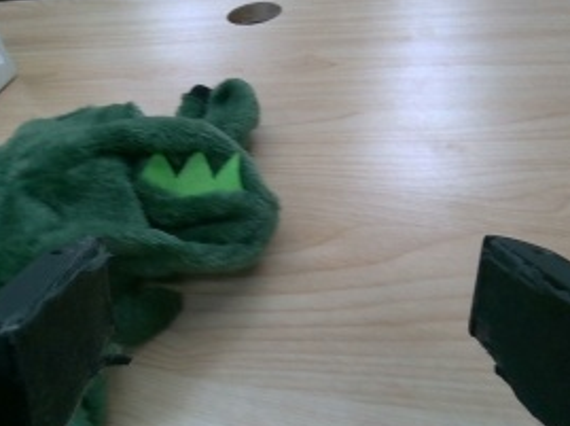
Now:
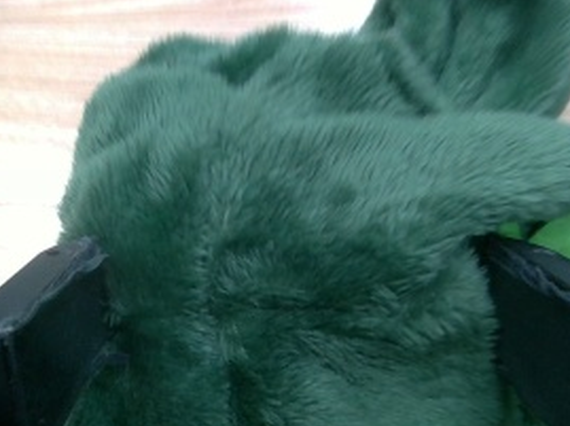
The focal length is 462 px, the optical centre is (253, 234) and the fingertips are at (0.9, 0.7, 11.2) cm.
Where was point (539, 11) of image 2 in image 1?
[228, 104]
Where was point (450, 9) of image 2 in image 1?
[202, 110]
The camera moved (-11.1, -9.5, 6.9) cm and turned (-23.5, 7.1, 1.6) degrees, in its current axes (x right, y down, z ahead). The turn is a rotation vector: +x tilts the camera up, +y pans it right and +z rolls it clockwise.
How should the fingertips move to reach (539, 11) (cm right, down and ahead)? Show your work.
In image 1: (228, 104)
Lens distortion: small
With the camera's turn undone = (228, 104) rotated by (23.5, -7.1, -1.6) degrees = (148, -146)
Shift in x = 148 - 539 = -391 px
Pixels from centre = 148 - 253 = -105 px
Depth = (focal length × move right - pixels from centre × move ahead) / shift = (462 × (-11.1) - (-105) × 6.9) / (-391) = (-5128.2 - (-724.5)) / (-391) = -4403.7 / (-391) = 11.3 cm
Right of the camera = (x - centre x) × depth / focal length = (539 - 253) × 11.3 / 462 = 7.0 cm
Down from the camera = (y - centre y) × depth / focal length = (11 - 234) × 11.3 / 462 = -5.5 cm
From the fingertips = (right, down, depth) - fingertips = (7.0, -5.5, 11.3) - (0.9, 0.7, 11.2) = (6.1, -6.2, 0.1) cm
Between the fingers? no
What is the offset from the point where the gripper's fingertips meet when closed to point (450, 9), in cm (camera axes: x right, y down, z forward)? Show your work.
In image 1: (202, 110)
Lens distortion: small
With the camera's turn undone = (202, 110) rotated by (23.5, -7.1, -1.6) degrees = (115, -138)
Shift in x = 115 - 450 = -335 px
Pixels from centre = 115 - 253 = -138 px
Depth = (focal length × move right - pixels from centre × move ahead) / shift = (462 × (-11.1) - (-138) × 6.9) / (-335) = (-5128.2 - (-952.2)) / (-335) = -4176 / (-335) = 12.5 cm
Right of the camera = (x - centre x) × depth / focal length = (450 - 253) × 12.5 / 462 = 5.3 cm
Down from the camera = (y - centre y) × depth / focal length = (9 - 234) × 12.5 / 462 = -6.1 cm
From the fingertips = (right, down, depth) - fingertips = (5.3, -6.1, 12.5) - (0.9, 0.7, 11.2) = (4.4, -6.8, 1.3) cm
Between the fingers? no
